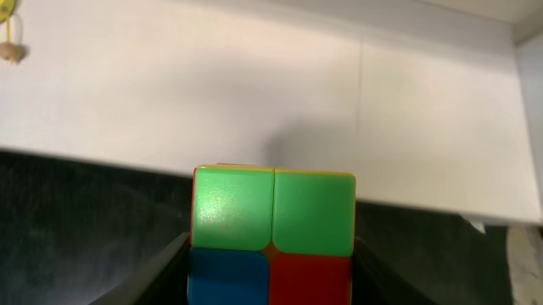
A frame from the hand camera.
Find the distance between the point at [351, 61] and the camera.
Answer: about 9.2 in
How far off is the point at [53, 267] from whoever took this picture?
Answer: about 9.3 in
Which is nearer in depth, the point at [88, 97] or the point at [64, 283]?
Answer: the point at [88, 97]
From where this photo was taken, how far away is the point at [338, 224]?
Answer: about 3.1 in
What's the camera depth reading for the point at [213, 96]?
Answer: about 8.1 in
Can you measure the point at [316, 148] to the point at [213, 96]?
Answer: about 3.4 in
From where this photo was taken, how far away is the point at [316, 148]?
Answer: about 8.2 in
